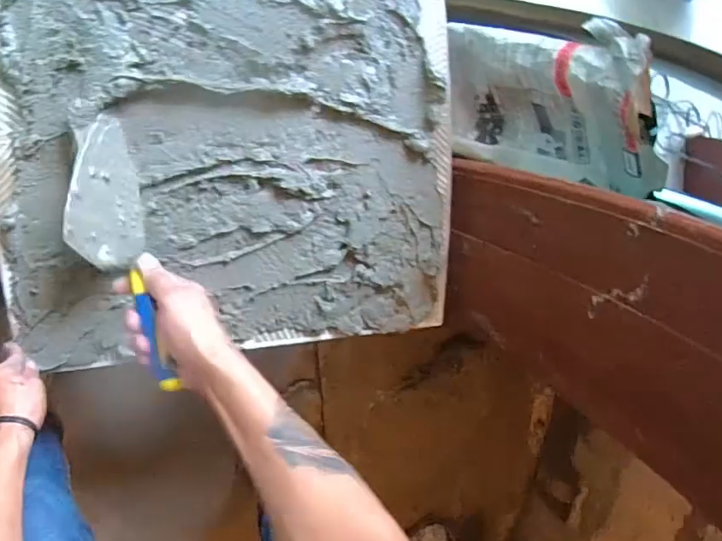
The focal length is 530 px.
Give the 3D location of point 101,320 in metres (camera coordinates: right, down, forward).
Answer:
(-0.311, 0.057, 0.577)

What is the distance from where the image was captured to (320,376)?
3.764 ft

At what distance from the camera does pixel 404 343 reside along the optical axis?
114.8 cm

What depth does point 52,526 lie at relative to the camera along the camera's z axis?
0.472 metres

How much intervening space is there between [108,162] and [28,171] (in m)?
0.094

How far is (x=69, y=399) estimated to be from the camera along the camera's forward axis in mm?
1157

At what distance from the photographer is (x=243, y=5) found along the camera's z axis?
56.0 cm

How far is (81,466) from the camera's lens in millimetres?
1138

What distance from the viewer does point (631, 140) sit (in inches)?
22.47

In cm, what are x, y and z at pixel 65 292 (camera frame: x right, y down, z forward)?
(-33.8, 2.0, 53.9)

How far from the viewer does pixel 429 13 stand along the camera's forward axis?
0.654 metres

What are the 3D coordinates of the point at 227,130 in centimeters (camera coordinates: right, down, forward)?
(-14.6, -16.4, 58.4)

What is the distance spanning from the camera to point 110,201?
51.6 cm

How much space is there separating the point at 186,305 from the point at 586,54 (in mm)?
568
